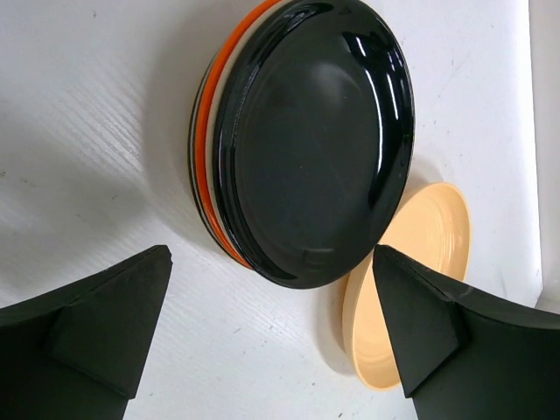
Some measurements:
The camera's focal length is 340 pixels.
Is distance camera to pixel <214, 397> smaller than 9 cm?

no

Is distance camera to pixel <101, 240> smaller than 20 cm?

yes

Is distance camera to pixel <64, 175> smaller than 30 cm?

yes

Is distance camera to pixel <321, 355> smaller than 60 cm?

yes

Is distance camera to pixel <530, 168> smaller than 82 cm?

yes

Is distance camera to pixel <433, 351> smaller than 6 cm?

no

